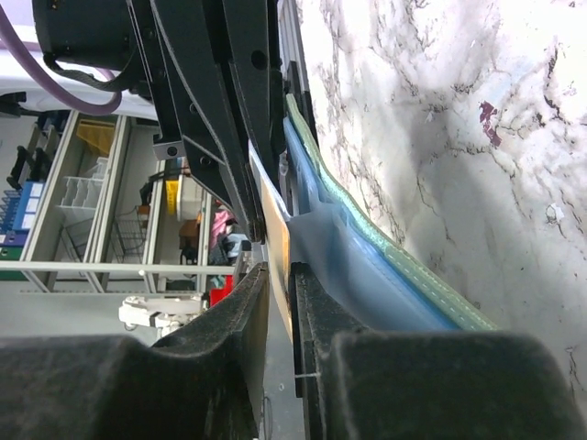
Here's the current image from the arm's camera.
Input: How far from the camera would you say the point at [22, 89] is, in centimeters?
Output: Somewhere near 35.1 cm.
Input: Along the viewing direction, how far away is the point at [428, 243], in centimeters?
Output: It's 21.0 cm away.
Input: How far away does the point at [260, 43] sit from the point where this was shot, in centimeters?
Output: Approximately 16.3 cm.
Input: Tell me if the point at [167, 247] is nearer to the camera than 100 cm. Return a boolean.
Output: False
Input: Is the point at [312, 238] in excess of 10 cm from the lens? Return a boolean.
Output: True
